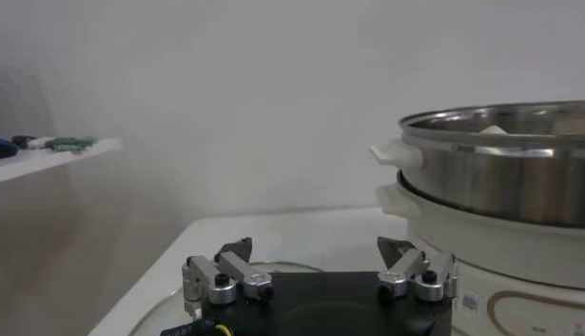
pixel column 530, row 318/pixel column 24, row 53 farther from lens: pixel column 24, row 53
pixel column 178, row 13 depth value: 638 millimeters
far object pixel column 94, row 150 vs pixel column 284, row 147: pixel column 284, row 147
